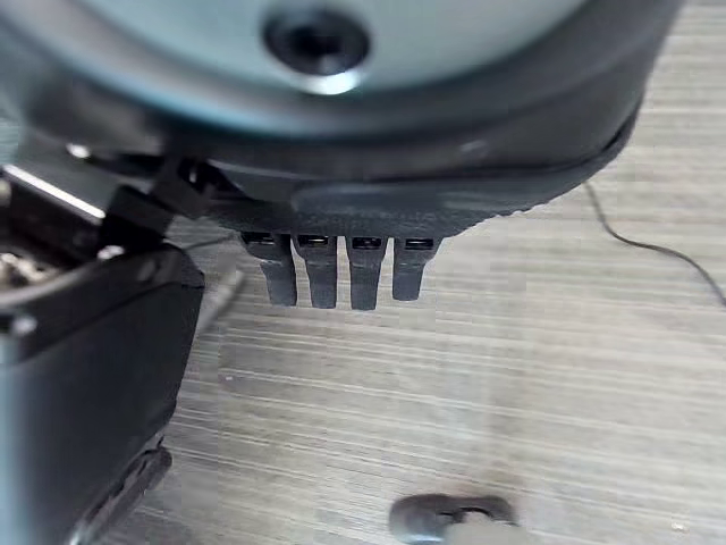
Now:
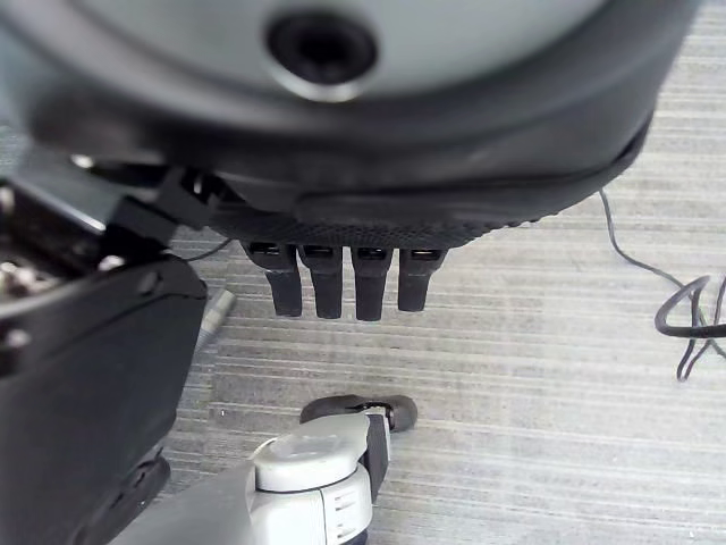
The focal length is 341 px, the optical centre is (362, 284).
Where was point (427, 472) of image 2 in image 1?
[407, 444]
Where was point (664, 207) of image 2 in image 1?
[651, 198]
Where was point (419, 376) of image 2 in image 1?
[405, 353]
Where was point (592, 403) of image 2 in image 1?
[571, 386]
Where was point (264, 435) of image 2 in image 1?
[264, 400]
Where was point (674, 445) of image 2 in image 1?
[656, 433]
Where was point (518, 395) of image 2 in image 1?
[498, 375]
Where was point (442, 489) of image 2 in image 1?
[421, 462]
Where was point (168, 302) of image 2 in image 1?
on the gripper
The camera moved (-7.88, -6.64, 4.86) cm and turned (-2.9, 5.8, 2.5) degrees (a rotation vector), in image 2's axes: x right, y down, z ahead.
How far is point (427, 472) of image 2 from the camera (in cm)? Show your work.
Match in image 1: (407, 444)
Lens distortion: small
Corrected for the turn = (407, 444) rotated by (2.9, -5.8, -2.5) degrees = (378, 421)
Disparity in y = 421 - 472 = -51 px
Pixels from centre = 421 - 284 = 137 px
Depth = (focal length * move down - pixels from centre * move ahead) / disparity = (341 * (-6.64) - 137 * 4.86) / (-51) = (-2264.24 - 665.82) / (-51) = -2930.06 / (-51) = 57.5 cm
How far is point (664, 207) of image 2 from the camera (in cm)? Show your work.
Match in image 1: (651, 198)
Lens distortion: small
Corrected for the turn = (651, 198) rotated by (2.9, -5.8, -2.5) degrees = (596, 175)
Disparity in x = 596 - 664 = -68 px
Pixels from centre = 596 - 362 = 234 px
Depth = (focal length * move right - pixels from centre * move ahead) / disparity = (341 * (-7.88) - 234 * 4.86) / (-68) = (-2687.08 - 1137.24) / (-68) = -3824.32 / (-68) = 56.2 cm
